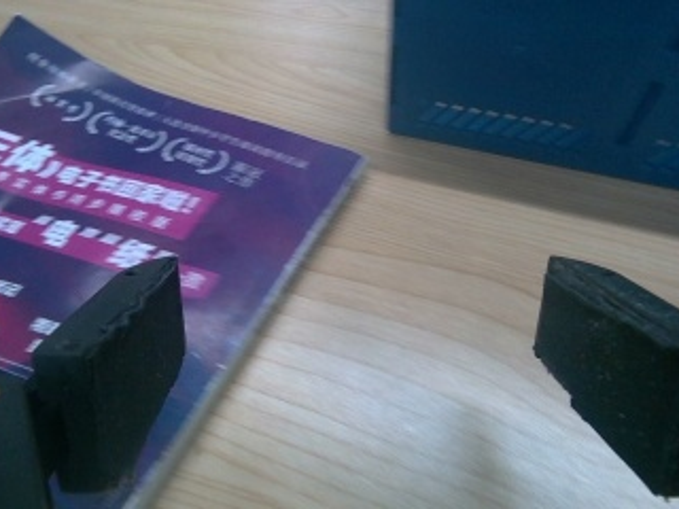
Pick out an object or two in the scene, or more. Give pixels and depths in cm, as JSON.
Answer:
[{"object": "magazine", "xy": [115, 200], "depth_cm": 17.1}]

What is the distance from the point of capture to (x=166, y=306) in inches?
2.98

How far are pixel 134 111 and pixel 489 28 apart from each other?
149mm

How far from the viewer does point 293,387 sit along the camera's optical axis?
136 mm

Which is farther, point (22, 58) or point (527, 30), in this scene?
point (22, 58)

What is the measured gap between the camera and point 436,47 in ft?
0.525

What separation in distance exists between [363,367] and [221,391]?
43 mm

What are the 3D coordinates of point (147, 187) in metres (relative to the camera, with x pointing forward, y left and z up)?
(0.174, 0.074, 0.026)

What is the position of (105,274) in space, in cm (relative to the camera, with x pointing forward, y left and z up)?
(15.2, 7.9, -0.7)

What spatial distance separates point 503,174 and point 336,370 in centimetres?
10.1

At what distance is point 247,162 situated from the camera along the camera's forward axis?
179 millimetres

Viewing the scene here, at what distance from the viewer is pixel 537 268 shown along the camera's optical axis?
6.13 inches

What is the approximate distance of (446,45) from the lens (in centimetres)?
15.8

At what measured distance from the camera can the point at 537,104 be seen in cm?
16.5

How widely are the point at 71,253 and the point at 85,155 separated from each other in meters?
0.051

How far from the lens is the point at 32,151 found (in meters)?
0.187

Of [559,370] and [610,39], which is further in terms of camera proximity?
[610,39]

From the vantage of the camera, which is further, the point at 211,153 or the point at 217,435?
the point at 211,153
